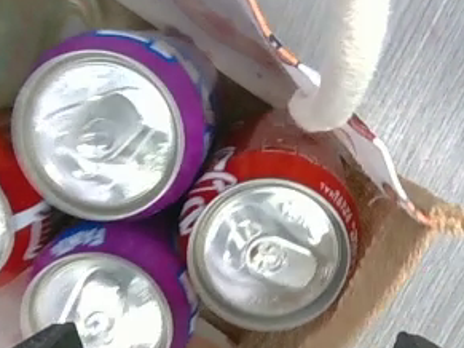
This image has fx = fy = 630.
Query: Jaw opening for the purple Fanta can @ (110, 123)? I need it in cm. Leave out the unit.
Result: 6.6
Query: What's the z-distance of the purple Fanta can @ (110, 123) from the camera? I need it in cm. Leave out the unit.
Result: 20.1
